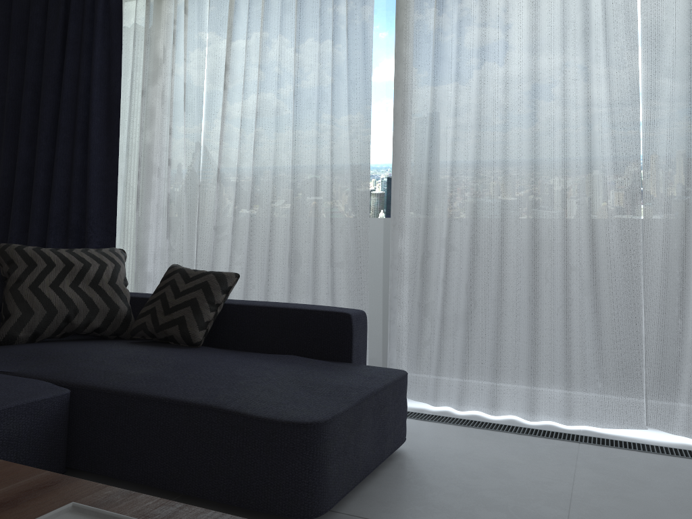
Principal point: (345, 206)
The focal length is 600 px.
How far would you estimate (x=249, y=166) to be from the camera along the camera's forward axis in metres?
3.54

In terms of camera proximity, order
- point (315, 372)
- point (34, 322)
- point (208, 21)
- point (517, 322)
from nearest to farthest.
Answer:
1. point (315, 372)
2. point (34, 322)
3. point (517, 322)
4. point (208, 21)

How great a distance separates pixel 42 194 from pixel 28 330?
1752 mm

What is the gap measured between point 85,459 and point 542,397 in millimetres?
1901

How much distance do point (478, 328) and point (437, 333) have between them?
0.67ft

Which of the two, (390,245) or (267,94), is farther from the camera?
(267,94)

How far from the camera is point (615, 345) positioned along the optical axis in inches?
103

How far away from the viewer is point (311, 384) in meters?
1.98

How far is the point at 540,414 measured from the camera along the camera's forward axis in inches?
106

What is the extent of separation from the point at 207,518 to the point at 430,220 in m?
2.17

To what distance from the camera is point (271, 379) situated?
1985 mm

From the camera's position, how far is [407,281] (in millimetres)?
3015

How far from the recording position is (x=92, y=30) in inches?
159

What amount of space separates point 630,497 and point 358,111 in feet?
7.06

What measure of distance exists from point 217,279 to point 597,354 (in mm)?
1709

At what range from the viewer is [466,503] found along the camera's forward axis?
1.80 m

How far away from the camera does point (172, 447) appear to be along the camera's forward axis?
1747 mm

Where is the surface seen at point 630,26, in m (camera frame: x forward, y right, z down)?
(2.68, 1.27, -0.80)

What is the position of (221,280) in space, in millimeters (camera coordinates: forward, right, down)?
(2683, -557, 332)

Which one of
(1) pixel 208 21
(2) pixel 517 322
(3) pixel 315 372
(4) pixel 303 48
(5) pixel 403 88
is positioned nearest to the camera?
(3) pixel 315 372

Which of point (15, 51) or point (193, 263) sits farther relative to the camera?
point (15, 51)

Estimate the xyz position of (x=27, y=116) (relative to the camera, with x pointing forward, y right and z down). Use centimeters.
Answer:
(413, -220, -62)
